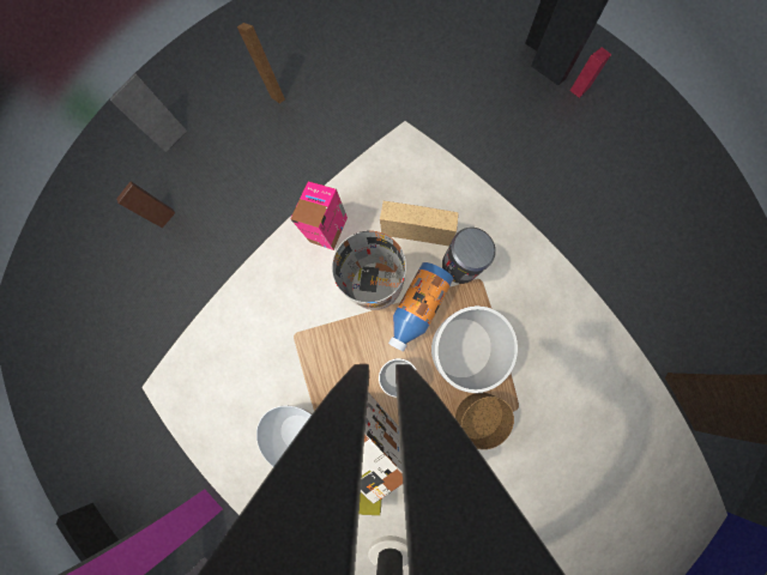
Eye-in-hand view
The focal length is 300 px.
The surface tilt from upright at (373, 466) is 90 degrees.
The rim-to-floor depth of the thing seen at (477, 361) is 10 centimetres.
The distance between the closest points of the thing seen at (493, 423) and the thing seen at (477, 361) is 2 centimetres.
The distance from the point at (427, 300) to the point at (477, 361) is 16 centimetres.
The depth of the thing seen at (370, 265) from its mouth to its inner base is 15 centimetres.
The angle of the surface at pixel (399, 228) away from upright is 1 degree.
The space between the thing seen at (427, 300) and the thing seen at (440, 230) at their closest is 5 centimetres.
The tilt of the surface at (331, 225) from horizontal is 90 degrees.
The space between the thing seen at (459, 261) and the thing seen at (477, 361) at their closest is 5 centimetres.
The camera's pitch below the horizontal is 79 degrees.
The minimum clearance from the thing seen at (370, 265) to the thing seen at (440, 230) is 5 centimetres.
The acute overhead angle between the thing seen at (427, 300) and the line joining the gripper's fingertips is 61 degrees.
